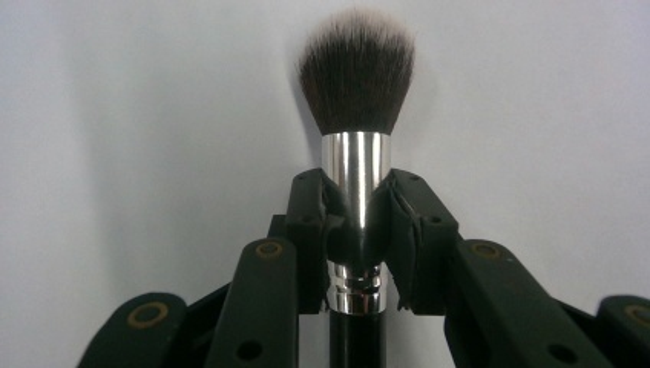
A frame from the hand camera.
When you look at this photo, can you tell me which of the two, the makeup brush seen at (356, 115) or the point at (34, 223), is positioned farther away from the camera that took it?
The point at (34, 223)
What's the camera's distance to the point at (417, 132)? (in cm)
Approx. 11.4cm
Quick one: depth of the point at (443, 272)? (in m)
Approx. 0.073m
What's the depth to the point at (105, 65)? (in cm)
Approx. 11.5cm
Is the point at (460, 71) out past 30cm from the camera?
No
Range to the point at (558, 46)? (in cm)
Approx. 11.6cm
